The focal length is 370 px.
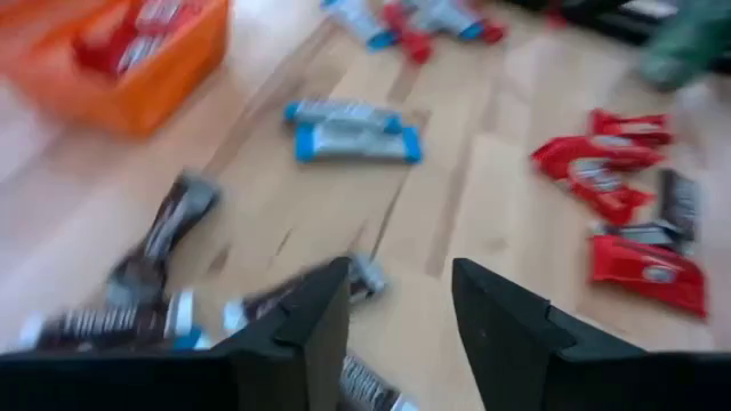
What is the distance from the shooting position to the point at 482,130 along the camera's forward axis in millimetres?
329

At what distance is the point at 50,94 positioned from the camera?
23.4 cm

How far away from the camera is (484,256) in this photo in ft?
0.819

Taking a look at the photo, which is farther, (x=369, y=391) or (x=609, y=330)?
(x=609, y=330)

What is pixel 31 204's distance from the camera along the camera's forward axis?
22.1 cm

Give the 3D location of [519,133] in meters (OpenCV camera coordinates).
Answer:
(0.137, -0.069, 0.335)

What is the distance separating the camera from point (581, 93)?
1.293 feet

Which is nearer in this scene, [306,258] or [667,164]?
[306,258]

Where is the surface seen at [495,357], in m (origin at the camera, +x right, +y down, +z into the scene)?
(0.027, 0.032, 0.078)

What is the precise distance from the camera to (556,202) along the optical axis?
290 mm

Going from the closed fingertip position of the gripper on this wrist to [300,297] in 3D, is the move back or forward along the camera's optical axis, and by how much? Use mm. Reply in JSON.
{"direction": "back", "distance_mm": 32}

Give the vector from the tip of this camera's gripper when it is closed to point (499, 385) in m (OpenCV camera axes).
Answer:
(0.017, 0.018, -0.033)

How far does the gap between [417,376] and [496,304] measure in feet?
0.457

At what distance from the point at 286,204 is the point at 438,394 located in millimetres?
147

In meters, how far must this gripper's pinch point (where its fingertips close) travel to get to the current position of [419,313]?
0.119

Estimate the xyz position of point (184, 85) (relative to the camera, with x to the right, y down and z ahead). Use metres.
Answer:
(-0.142, -0.096, 0.283)

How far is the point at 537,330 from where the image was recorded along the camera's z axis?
65mm

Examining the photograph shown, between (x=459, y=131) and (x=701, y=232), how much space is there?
21.0 cm

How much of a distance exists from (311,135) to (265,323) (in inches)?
8.90

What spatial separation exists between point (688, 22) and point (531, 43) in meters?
0.147

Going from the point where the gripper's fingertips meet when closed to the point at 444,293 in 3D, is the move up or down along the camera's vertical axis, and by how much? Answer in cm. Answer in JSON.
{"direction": "down", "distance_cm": 3.3}

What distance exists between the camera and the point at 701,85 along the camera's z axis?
1.476ft

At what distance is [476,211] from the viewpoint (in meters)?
0.272

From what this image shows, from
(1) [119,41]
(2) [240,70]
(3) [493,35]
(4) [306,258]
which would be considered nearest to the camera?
(4) [306,258]

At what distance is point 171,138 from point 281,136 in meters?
0.078

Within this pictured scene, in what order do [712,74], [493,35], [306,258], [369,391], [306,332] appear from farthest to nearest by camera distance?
[712,74]
[493,35]
[306,258]
[369,391]
[306,332]

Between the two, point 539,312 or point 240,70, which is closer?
point 539,312
